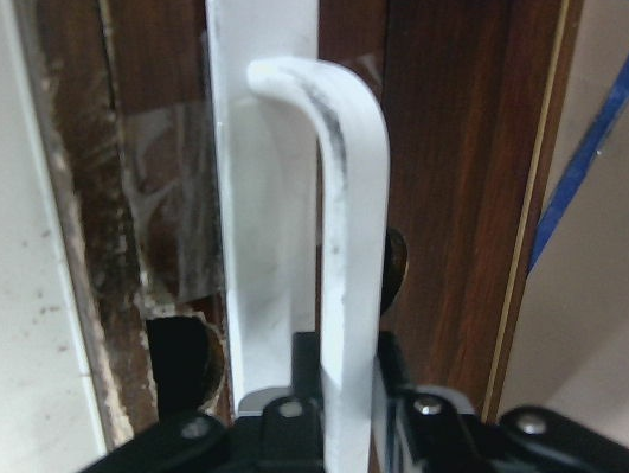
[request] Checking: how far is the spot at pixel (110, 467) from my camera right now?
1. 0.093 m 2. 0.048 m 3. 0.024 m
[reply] 1
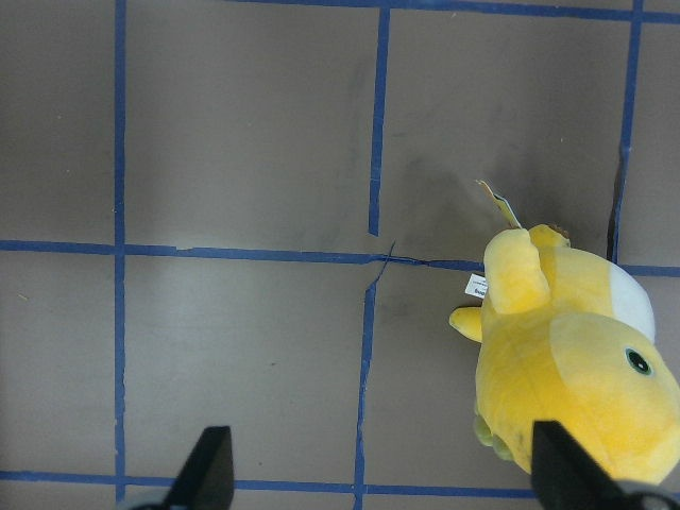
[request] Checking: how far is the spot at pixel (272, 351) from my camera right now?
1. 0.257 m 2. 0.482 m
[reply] 2
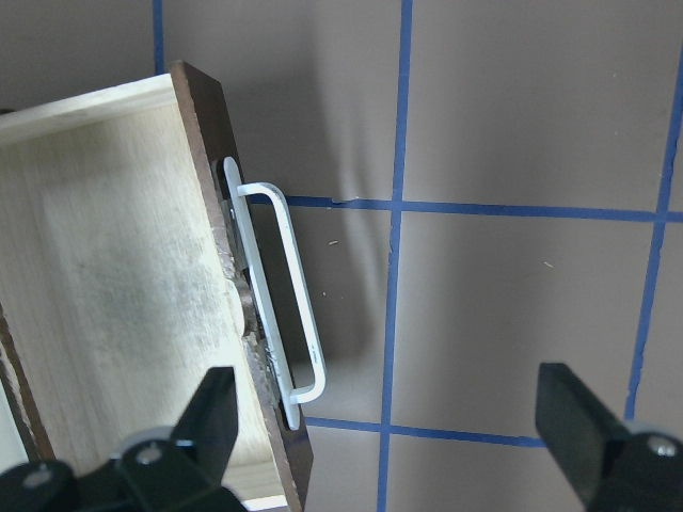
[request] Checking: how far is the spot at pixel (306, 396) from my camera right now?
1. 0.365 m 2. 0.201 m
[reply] 1
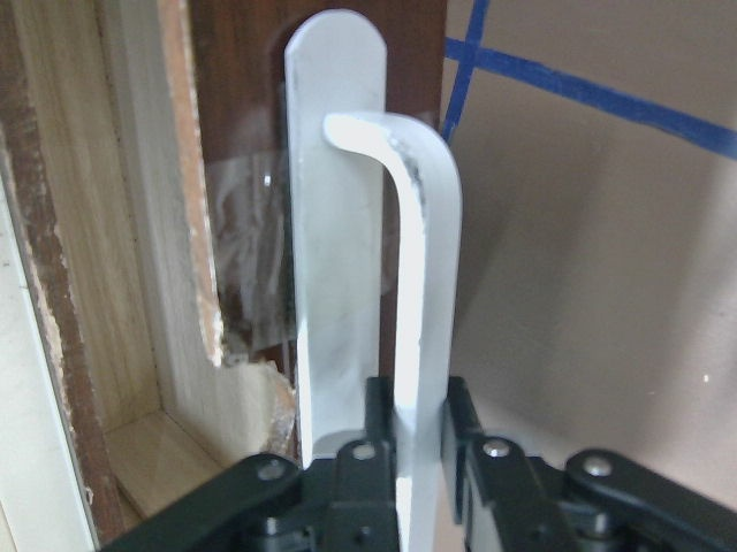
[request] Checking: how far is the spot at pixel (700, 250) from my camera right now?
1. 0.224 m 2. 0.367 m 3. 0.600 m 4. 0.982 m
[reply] 1
